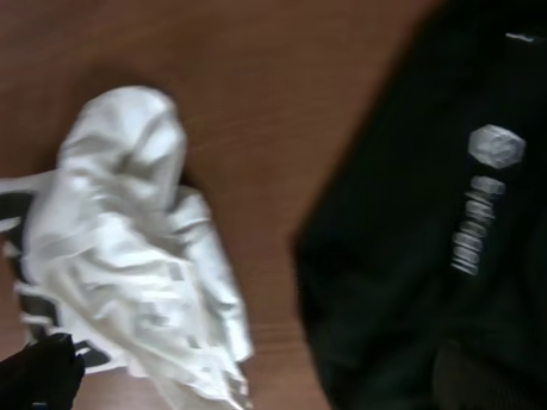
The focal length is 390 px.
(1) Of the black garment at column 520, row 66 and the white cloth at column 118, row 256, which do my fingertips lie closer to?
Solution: It's the white cloth that's closer.
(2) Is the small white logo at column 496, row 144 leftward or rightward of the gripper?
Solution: Confirmed: right.
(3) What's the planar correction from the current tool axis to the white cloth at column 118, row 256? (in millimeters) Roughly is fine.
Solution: Move the gripper 94 millimetres left and 63 millimetres down.
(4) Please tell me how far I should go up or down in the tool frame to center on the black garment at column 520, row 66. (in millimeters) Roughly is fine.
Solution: It's 57 millimetres up.
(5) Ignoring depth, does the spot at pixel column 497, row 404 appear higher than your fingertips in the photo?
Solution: No.
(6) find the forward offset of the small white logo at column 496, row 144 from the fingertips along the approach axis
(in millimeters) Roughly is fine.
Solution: 163 millimetres forward.
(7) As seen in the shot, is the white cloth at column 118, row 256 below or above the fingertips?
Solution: In the shot, the white cloth at column 118, row 256 is above the fingertips.
